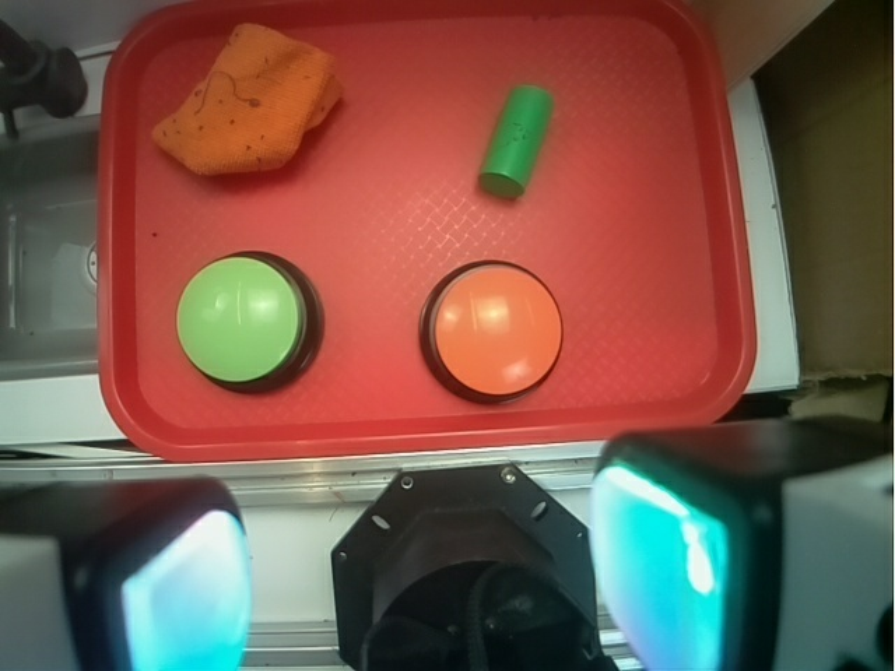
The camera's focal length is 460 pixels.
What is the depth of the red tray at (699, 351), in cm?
29.8
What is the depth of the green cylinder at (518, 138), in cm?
27.7
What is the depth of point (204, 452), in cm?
27.8
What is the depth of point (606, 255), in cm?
29.6
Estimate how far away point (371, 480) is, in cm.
28.8
